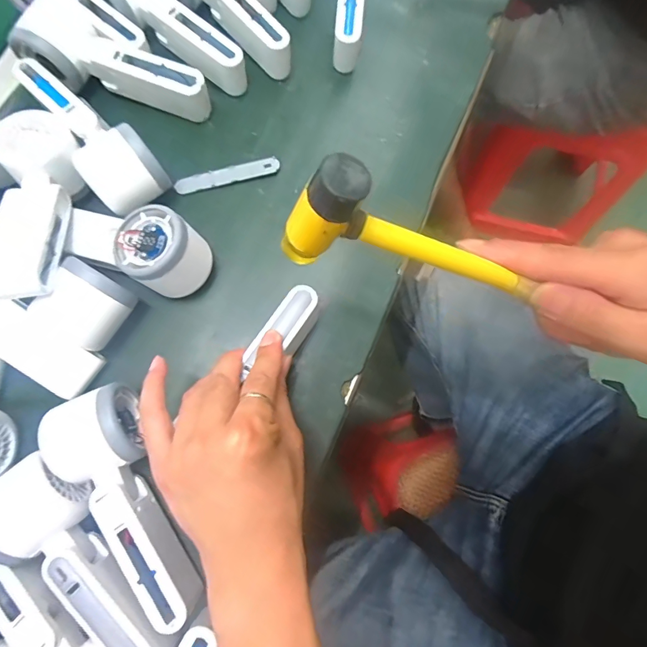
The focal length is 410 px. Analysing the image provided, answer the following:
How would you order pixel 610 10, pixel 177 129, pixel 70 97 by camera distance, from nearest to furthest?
pixel 70 97 < pixel 177 129 < pixel 610 10

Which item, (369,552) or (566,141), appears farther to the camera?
(566,141)

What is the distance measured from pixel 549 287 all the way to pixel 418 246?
0.259 feet

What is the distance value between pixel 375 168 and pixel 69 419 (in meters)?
0.324

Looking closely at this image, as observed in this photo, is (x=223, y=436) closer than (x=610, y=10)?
Yes

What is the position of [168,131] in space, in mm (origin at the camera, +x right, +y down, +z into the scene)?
(-146, -181, 391)

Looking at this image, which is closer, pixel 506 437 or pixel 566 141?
pixel 506 437

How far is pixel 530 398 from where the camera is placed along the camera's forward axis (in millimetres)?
476

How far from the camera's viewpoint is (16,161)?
32.3 centimetres

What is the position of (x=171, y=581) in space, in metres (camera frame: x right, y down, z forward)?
(-0.100, 0.170, 0.270)

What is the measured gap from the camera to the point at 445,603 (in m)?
0.415

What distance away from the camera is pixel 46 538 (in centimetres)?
27.8

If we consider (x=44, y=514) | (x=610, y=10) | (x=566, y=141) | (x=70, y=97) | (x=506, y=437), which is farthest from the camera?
(x=566, y=141)

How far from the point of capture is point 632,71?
1.892ft

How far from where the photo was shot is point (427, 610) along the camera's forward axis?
414mm

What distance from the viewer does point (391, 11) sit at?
424 millimetres

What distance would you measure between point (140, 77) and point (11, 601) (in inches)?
16.02

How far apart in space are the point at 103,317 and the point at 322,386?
178mm

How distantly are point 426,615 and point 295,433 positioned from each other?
291 millimetres

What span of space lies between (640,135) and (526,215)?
501 mm

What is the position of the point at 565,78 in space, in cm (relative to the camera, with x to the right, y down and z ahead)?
(35.1, -35.5, 59.6)

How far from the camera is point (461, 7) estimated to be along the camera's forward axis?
41.4cm

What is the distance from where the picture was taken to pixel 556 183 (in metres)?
1.114
